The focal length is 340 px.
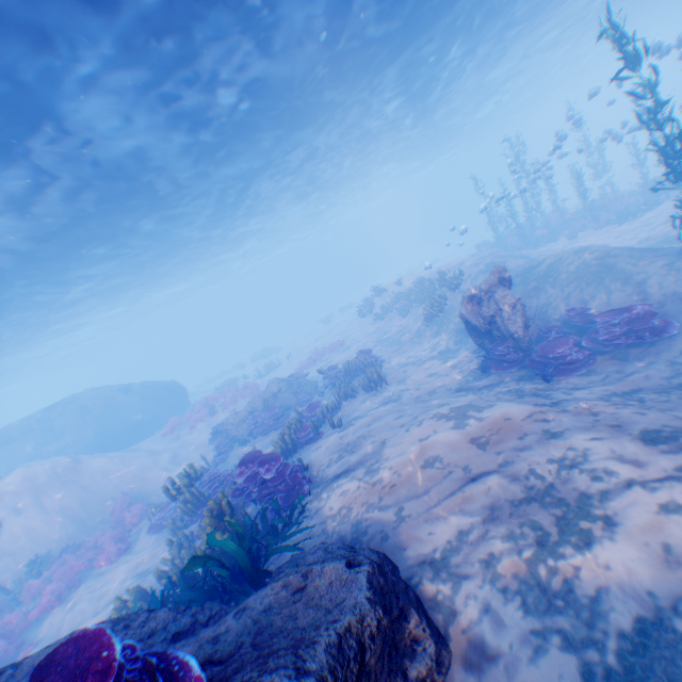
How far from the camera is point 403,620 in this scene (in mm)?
3252

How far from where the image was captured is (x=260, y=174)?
70.6 ft

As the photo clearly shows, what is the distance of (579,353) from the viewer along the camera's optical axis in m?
8.82

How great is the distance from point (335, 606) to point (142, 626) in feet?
8.52

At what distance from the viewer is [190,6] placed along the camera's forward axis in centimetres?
865

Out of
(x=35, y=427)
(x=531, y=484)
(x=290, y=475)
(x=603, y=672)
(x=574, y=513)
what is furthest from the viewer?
(x=35, y=427)

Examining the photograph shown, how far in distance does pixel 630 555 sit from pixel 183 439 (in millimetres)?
21545

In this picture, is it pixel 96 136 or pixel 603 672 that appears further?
pixel 96 136

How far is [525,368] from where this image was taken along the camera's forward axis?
10.2m

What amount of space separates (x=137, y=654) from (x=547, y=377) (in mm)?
9431

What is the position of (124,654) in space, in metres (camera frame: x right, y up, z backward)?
(-1.66, -2.40, -2.60)

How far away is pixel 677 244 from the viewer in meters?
12.3

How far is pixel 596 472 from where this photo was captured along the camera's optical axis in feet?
13.6

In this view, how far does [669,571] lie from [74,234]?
22250 millimetres

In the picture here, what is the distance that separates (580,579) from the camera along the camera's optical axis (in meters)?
3.23

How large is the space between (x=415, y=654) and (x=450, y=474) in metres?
2.51

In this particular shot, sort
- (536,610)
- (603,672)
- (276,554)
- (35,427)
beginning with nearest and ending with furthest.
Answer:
(603,672)
(536,610)
(276,554)
(35,427)

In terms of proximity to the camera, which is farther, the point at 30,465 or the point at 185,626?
the point at 30,465

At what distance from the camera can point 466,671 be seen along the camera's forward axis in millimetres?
3043

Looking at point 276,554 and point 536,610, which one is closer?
point 536,610

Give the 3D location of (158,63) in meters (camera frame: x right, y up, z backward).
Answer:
(-5.23, 7.95, -9.77)

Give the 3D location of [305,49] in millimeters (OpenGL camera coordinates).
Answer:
(-1303, 10637, -12445)

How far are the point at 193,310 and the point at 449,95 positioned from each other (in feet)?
227
